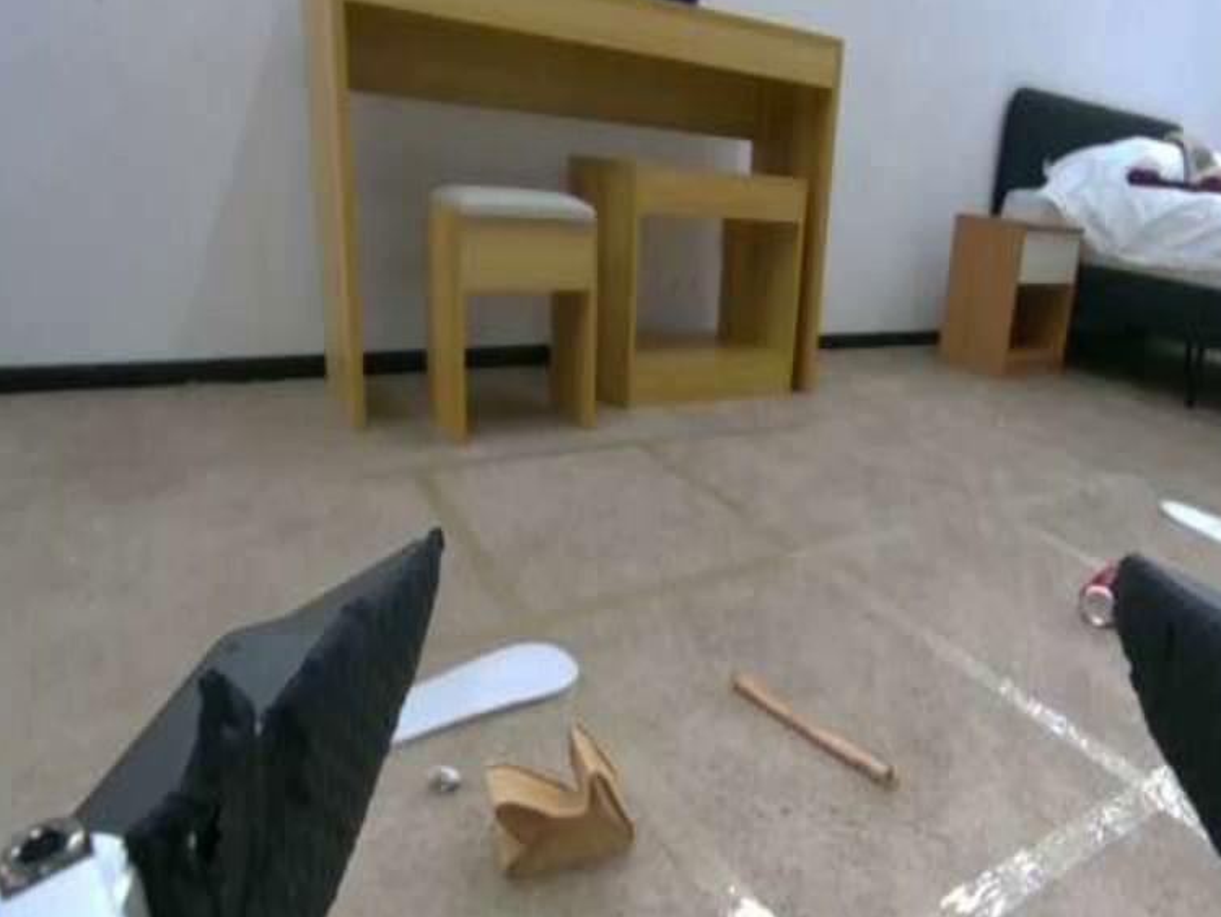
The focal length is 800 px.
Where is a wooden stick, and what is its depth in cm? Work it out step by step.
Location: (749, 689)
Edge pixels: (733, 680), (896, 782)
Apparent span = sqrt((896 - 733)**2 + (782 - 680)**2) = 192 px
Physical span ~ 23.7 cm
Depth = focal length * physical span / apparent span = 800 * 23.7 / 192 = 98.8 cm
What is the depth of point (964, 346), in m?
2.987
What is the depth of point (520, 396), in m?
2.116
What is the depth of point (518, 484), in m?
1.594
